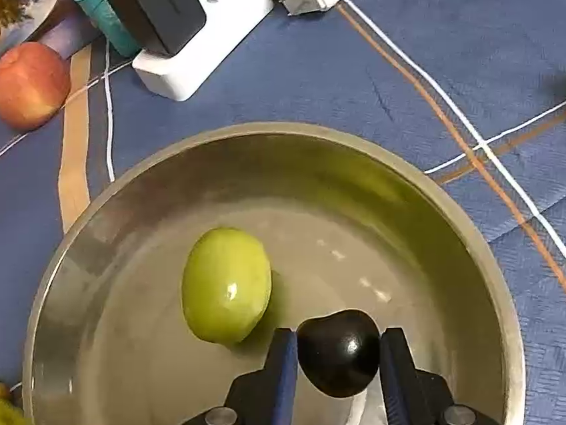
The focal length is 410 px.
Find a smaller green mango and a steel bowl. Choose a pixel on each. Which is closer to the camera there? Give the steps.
Smaller green mango: at (226, 295), depth ≈ 16.0 cm
Steel bowl: at (83, 231), depth ≈ 19.1 cm
Comparison: 16.0 < 19.1
Closer: smaller green mango
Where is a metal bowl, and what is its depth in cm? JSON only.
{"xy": [476, 238], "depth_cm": 15.5}
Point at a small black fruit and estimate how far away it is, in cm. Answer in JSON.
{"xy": [339, 361], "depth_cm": 11.9}
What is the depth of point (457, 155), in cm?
20.8
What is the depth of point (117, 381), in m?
0.185
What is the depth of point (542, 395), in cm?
15.3
